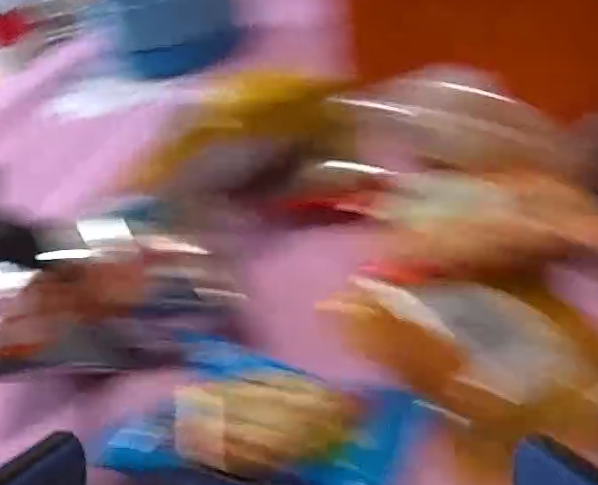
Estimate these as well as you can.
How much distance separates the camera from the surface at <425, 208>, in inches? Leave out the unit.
8.7

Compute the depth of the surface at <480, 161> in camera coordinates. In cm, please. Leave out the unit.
25.5

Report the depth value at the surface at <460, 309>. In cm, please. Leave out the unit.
19.3

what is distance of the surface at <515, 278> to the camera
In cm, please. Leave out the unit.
19.6

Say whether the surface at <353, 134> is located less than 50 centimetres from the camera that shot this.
Yes.

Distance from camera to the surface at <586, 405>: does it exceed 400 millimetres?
No.

